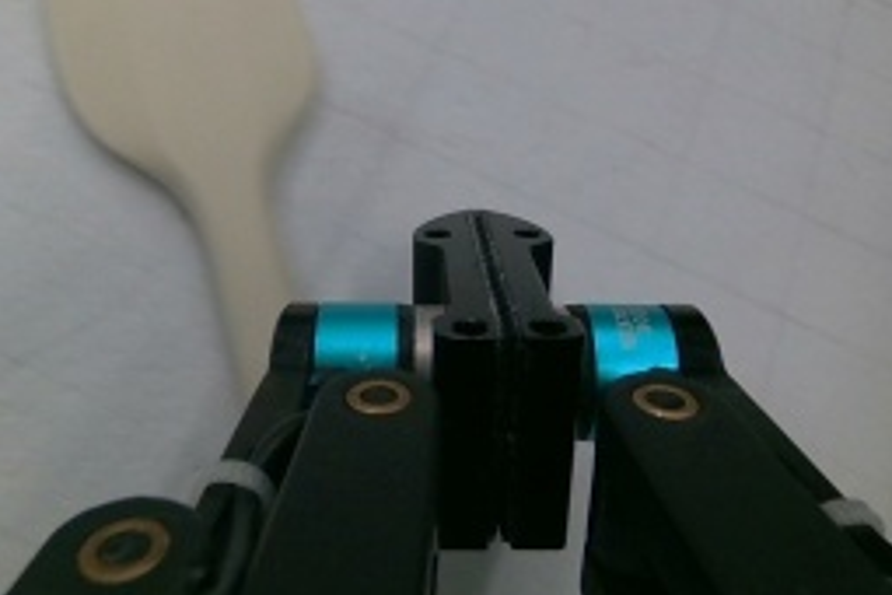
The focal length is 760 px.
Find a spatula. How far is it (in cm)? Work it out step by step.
Location: (183, 50)
Edge pixels: (119, 155), (312, 91)
Size in pixels = √((312 − 119)² + (155 − 91)²) = 203 px
Actual size ≈ 3.4 cm
Distance = focal length × actual size / size in pixels = 760 × 3.4 / 203 = 12.7 cm
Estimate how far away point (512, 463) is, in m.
0.075
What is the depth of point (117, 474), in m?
0.103
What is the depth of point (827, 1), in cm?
15.8
